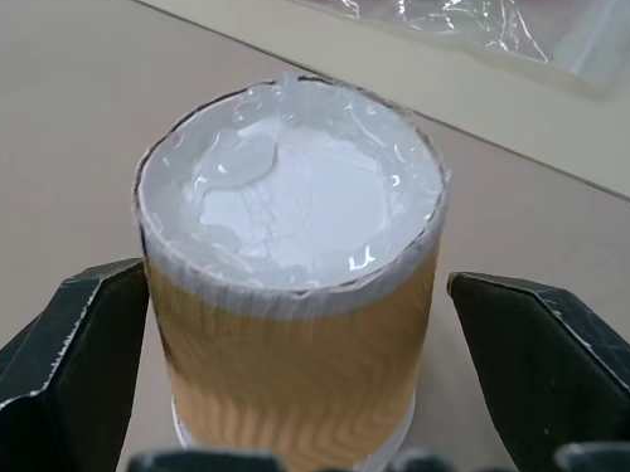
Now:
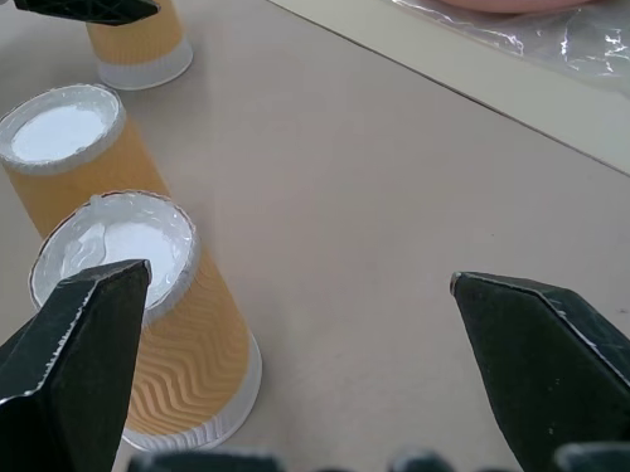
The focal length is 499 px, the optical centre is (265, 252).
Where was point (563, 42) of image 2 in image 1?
[401, 0]
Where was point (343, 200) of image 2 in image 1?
hidden
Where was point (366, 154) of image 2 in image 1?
hidden
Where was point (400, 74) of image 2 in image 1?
[223, 47]
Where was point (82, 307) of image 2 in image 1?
on the gripper
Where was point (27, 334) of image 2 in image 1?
on the gripper
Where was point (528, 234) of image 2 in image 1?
hidden
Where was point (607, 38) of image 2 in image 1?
out of view
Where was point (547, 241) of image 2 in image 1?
hidden
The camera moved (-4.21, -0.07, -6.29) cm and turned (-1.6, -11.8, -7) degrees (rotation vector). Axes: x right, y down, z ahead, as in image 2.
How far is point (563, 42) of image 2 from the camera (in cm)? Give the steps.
Match in image 1: (401, 0)
Lens distortion: small
With the camera's turn undone = (401, 0) rotated by (1.6, 11.8, 7) degrees = (558, -15)
Shift in y = -15 − 42 = -57 px
Pixels from centre = -15 − 252 = -267 px
Depth = (focal length × move down − pixels from centre × move ahead) / shift = (499 × (-0.07) − (-267) × (-6.29)) / (-57) = (-34.93 − 1679.43) / (-57) = -1714.36 / (-57) = 30.1 cm
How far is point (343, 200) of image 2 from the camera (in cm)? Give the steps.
Match in image 1: hidden, so can't triangulate
Depth ≈ 26.8 cm
